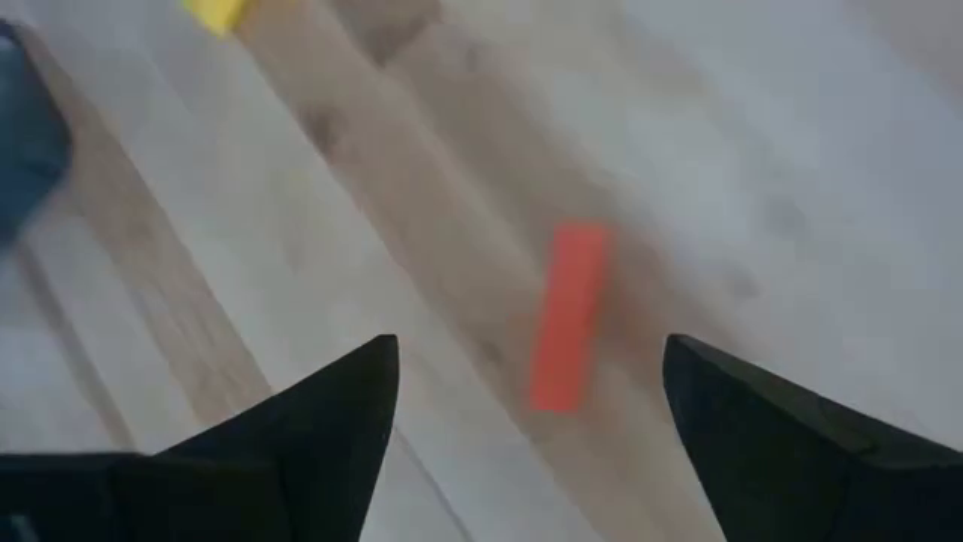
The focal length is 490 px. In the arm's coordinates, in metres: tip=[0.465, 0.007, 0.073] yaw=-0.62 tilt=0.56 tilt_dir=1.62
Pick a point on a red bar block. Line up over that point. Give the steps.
Red bar block: pixel (569, 315)
Going straight down, the gripper lands at: (575, 346)
Offset right in the image: about -0.001 m
Offset up in the image: about 0.009 m
Image right, in the arm's axes = (cos(yaw), sin(yaw)) = (cos(-0.62), sin(-0.62)) = (0.814, -0.581)
Image up, in the arm's axes = (-sin(yaw), cos(yaw)) = (0.581, 0.814)
Move = offset right * image right + offset up * image up = -0.001 * (0.814, -0.581) + 0.009 * (0.581, 0.814) = (0.004, 0.008) m
Target = tip + move = (0.465, 0.007) + (0.004, 0.008) = (0.469, 0.015) m
Distance to move = sqrt(0.004^2 + 0.008^2) = 0.009 m
Lined up before the move (within 0.02 m)? 0.009 < 0.02, so yes
